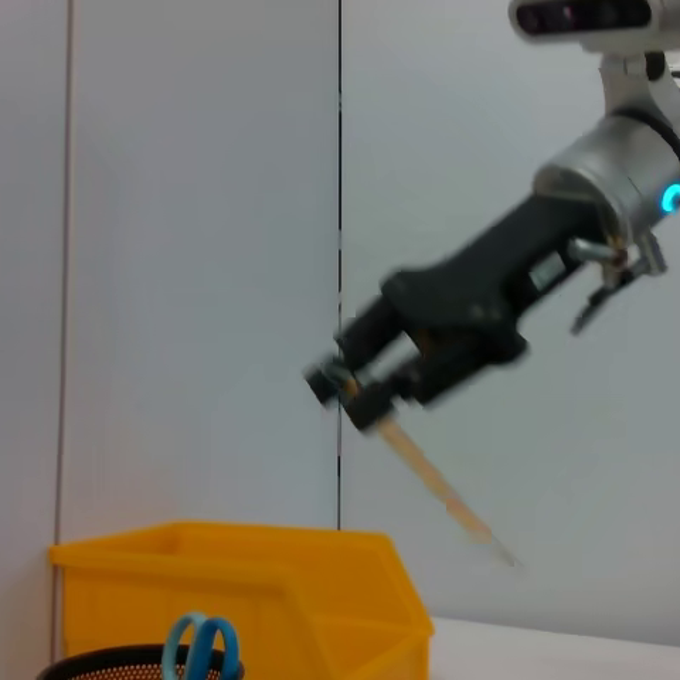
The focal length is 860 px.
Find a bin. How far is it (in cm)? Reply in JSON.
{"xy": [303, 624], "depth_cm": 48.3}
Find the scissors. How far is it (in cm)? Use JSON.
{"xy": [206, 629], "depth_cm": 35.5}
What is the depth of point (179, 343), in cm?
69.5
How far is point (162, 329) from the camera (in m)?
0.675
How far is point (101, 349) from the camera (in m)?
0.614
